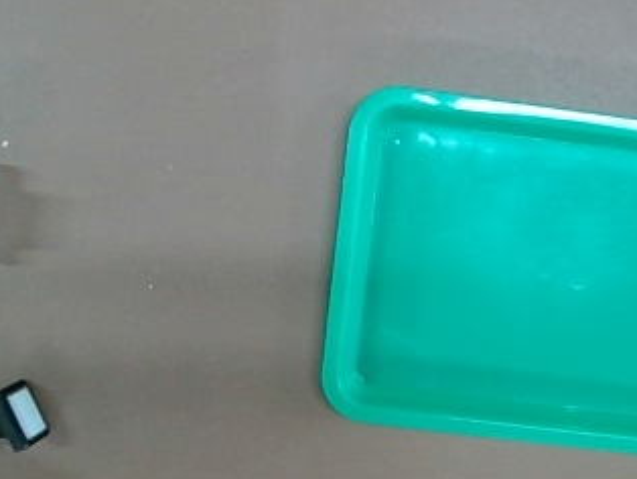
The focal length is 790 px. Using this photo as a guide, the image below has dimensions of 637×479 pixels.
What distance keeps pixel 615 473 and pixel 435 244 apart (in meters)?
0.25

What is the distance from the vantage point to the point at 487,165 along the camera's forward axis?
620 millimetres

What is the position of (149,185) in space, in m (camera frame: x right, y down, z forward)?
(-0.133, -0.043, 0.662)

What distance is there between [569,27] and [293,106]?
0.23 metres

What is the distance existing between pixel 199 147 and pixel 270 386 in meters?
0.20

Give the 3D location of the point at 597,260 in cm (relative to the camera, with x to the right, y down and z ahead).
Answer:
(22.6, 1.7, 61.4)

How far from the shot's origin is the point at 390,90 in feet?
1.98

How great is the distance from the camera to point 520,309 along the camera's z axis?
2.061 feet

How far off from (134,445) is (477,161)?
37.2 cm

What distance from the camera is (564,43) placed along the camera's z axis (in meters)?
0.60

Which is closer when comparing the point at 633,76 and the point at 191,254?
the point at 633,76

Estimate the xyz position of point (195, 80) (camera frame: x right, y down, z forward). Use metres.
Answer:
(-0.094, -0.125, 0.647)

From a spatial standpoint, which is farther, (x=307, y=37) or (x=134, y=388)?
(x=134, y=388)

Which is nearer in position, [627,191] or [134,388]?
[627,191]

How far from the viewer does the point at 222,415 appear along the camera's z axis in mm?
674

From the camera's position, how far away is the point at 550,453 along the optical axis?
636mm

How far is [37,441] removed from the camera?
27.57 inches

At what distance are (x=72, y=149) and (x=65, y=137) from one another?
0.035 ft

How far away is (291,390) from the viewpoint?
0.66 meters

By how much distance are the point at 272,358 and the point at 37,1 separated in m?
0.34

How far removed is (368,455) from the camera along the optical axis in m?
0.66
